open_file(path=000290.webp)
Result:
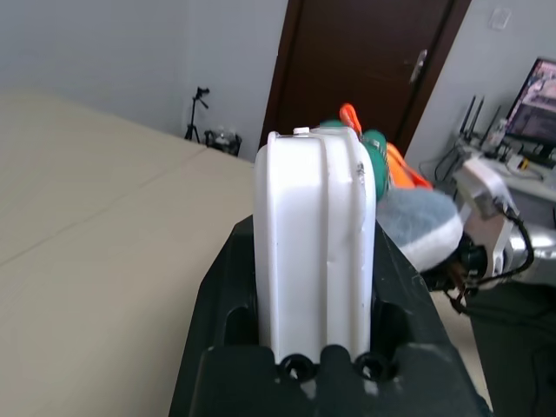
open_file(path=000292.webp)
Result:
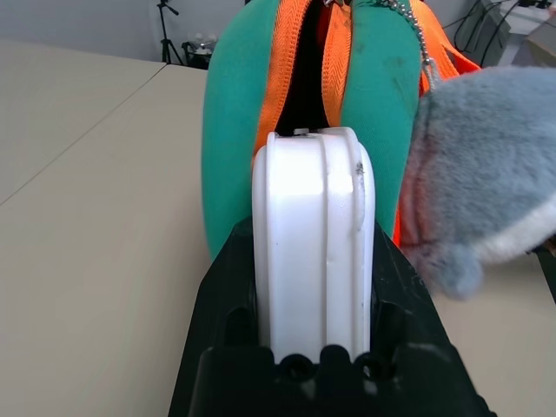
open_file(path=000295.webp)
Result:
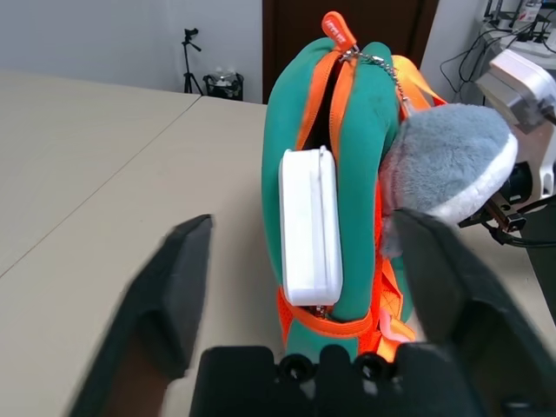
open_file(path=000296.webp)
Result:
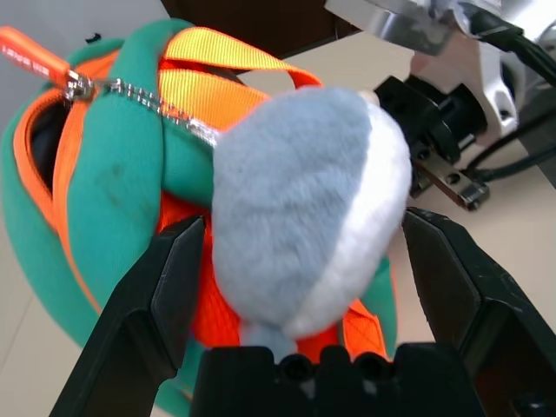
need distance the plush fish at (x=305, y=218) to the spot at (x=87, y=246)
I'd say 0.071 m.
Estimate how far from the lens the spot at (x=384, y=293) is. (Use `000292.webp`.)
Looks like 0.079 m.
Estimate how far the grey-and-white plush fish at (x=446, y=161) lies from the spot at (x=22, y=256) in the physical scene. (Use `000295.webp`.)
It's about 0.428 m.
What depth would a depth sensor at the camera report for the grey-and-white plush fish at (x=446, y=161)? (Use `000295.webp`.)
It's 0.191 m away.
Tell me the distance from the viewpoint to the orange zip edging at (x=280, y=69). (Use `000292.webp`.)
0.130 m or so.
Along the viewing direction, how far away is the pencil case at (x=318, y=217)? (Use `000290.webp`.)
0.077 m.
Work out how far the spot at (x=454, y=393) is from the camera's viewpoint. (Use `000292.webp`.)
It's about 0.057 m away.
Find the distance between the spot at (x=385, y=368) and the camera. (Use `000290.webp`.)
Around 0.064 m.
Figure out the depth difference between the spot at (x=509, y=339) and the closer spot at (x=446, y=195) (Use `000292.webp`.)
The spot at (x=509, y=339) is farther by 0.178 m.
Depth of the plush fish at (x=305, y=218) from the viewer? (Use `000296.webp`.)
About 0.095 m.
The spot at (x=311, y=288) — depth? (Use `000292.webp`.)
The camera is 0.081 m from the spot at (x=311, y=288).
